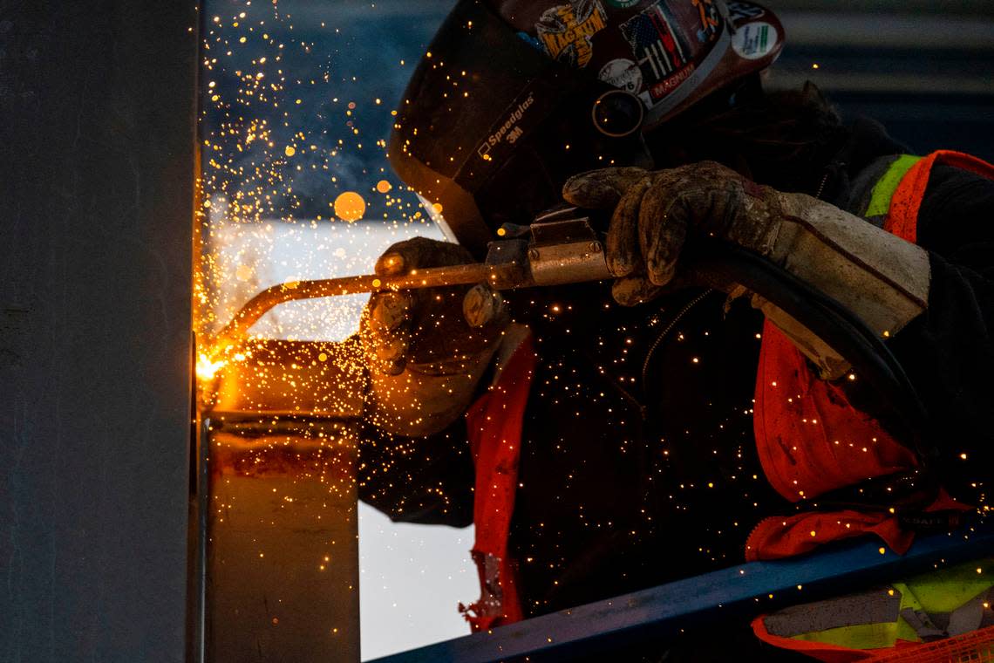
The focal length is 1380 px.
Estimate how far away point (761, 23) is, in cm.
141.3
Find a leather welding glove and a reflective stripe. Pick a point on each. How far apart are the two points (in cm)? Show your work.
Leather welding glove: pixel (759, 229), depth ≈ 110.7 cm
Reflective stripe: pixel (836, 613), depth ≈ 114.2 cm
Difference across the image ≈ 32.4 cm
Depth difference = 114.2 − 110.7 = 3.5 cm
Total distance = √(difference across the image² + depth difference²) = √(32.4² + 3.5²) = 32.6 cm
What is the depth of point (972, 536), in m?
1.137
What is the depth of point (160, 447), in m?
0.800
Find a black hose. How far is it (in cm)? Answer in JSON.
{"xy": [826, 329], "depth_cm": 99.4}
